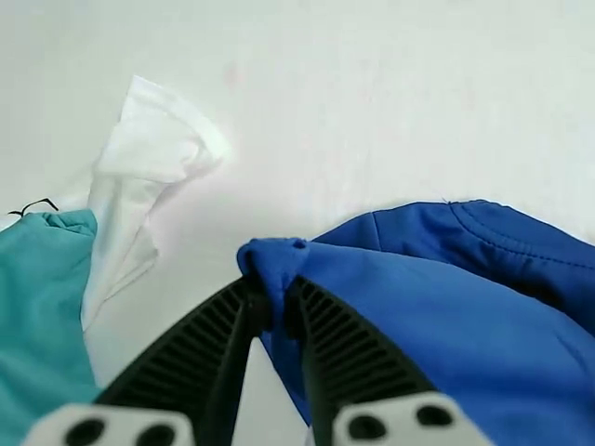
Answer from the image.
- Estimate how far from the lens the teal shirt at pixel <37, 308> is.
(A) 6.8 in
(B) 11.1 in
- B
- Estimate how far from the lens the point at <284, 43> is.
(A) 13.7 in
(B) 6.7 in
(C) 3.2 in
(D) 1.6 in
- A
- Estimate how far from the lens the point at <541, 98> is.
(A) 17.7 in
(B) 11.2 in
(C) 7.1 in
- B
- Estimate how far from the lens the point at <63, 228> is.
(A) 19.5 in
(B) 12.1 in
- B
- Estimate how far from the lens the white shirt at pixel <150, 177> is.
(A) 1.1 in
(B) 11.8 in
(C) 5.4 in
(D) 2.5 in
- B
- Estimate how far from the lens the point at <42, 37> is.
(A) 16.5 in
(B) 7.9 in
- A
